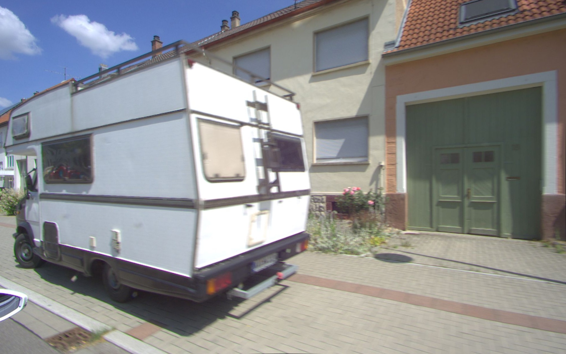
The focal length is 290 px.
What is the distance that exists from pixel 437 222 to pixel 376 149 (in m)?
2.54

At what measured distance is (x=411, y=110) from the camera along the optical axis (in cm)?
817

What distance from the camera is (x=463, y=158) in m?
7.46

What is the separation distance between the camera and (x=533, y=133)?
6.70m

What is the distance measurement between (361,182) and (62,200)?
7.19 m

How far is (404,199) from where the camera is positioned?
803cm

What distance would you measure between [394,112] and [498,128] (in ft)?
8.09

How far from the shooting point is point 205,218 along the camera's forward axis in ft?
8.49

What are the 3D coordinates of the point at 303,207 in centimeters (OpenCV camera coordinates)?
(29, 35, 416)

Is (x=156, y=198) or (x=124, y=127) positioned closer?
(x=156, y=198)

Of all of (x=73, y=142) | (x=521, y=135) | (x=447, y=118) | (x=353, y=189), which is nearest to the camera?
(x=73, y=142)

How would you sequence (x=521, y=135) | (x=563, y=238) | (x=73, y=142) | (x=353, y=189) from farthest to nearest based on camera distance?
1. (x=353, y=189)
2. (x=521, y=135)
3. (x=563, y=238)
4. (x=73, y=142)

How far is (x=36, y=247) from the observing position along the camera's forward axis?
489cm

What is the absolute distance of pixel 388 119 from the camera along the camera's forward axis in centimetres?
829

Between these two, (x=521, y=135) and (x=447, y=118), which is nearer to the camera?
(x=521, y=135)

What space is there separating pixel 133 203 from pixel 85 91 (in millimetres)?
1651

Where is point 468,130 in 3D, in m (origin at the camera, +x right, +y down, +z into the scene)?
(4.73, -1.28, 7.39)

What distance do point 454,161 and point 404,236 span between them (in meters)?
2.32

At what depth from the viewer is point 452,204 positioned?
301 inches

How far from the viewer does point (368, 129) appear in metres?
8.66

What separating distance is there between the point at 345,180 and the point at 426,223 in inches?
99.5

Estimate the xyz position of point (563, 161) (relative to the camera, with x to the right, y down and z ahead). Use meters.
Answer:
(6.08, -0.43, 6.29)
